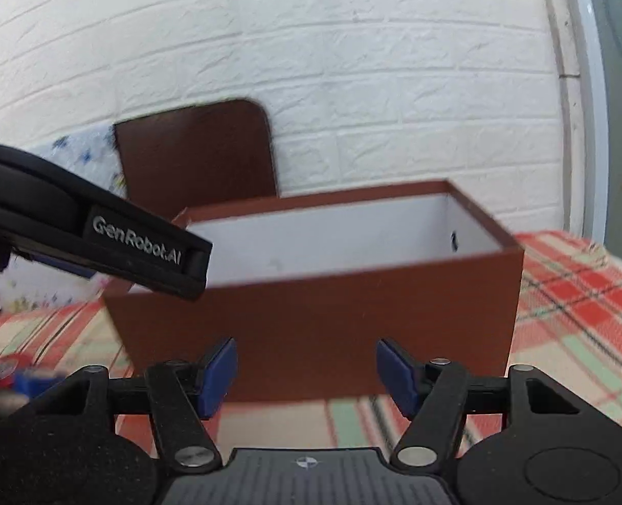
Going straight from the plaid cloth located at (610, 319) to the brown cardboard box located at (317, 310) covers 0.277 m.
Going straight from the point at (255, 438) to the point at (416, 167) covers 0.445 m.
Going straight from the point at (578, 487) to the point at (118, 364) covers 0.377 m.
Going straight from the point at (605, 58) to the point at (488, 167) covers 0.347 m.
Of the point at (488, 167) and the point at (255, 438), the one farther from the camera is the point at (488, 167).
